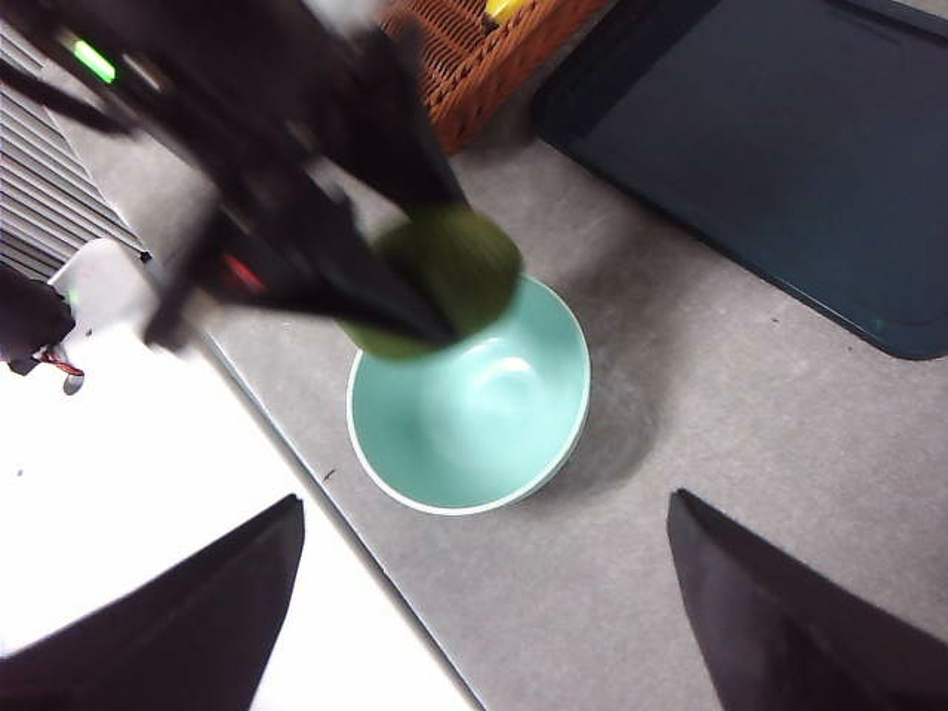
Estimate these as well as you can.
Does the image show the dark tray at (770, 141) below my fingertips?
No

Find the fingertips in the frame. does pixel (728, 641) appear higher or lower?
Lower

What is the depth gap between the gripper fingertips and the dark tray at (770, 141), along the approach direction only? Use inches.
10.4 in

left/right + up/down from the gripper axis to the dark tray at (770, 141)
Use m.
Right: 0.149 m, then up: 0.048 m

